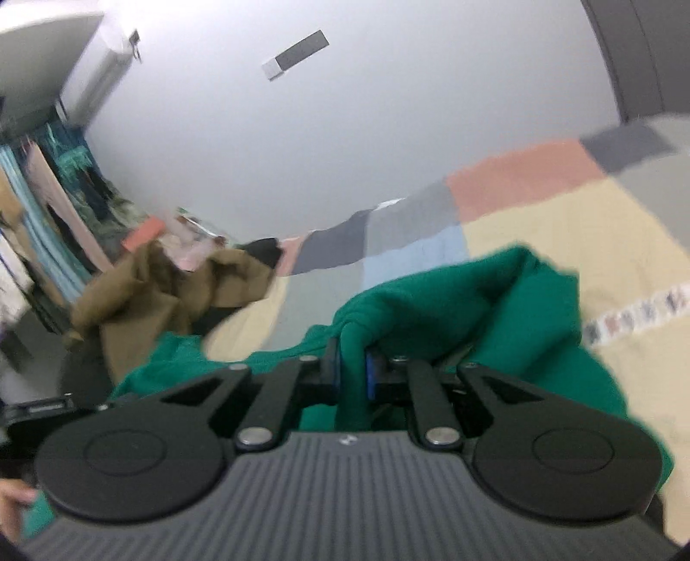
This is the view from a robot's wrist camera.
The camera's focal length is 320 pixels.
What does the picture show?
A black gripper is at a piece of green cloth over a bed with a patchwork cover, with more clothes piled and hanging in the background.
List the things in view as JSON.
["black gripper", "green cloth", "patchwork bedspread", "brown cloth", "hanging clothes", "pale wall", "white wall-mounted unit"]
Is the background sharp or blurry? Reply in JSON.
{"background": "blurry"}
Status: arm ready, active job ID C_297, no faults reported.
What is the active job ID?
C_297
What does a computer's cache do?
It keeps frequently used data close at hand so it can be accessed faster.
distance camera the patchwork bedspread at pixel [538, 225]
In m, please. Number only.
0.331
